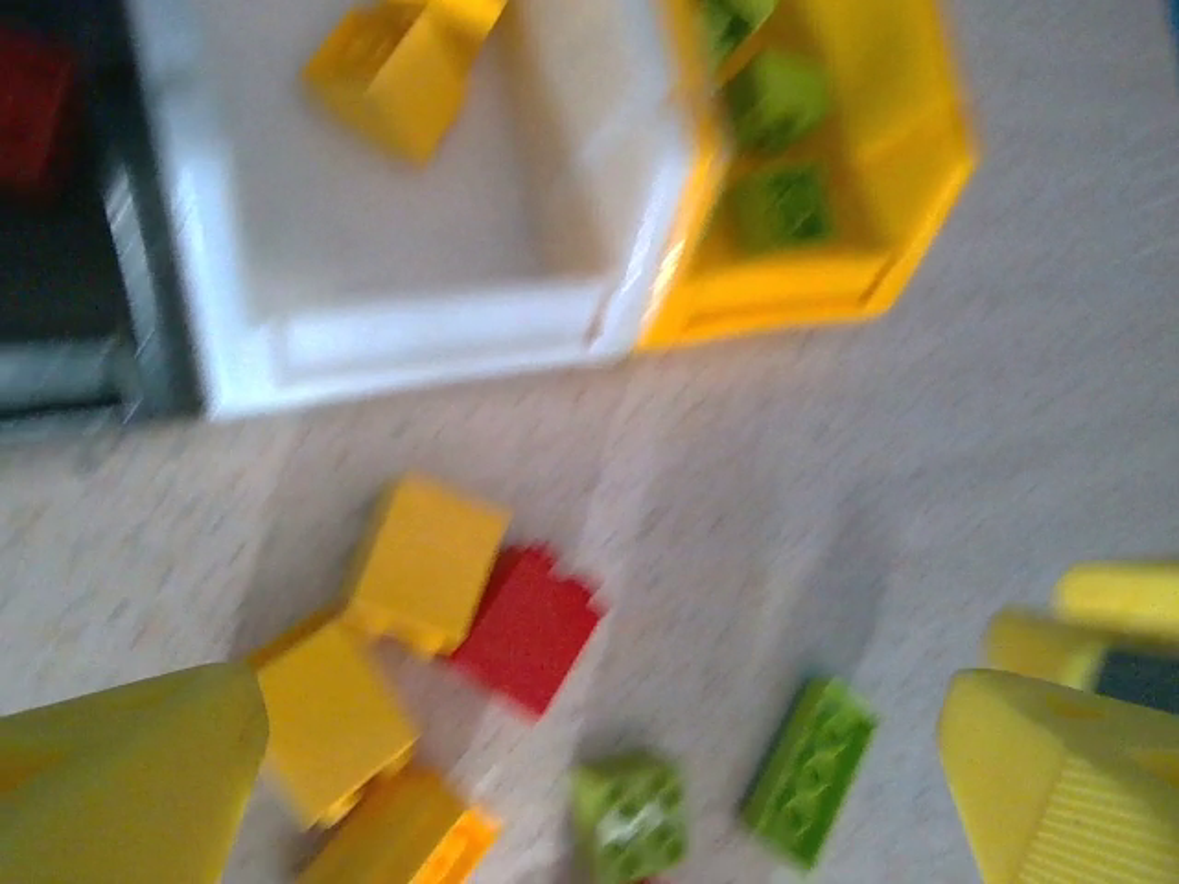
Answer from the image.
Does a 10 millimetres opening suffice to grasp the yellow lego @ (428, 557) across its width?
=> no
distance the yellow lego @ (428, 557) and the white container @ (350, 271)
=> about 92 millimetres
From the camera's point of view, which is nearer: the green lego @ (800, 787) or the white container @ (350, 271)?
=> the white container
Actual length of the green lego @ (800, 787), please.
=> about 64 millimetres
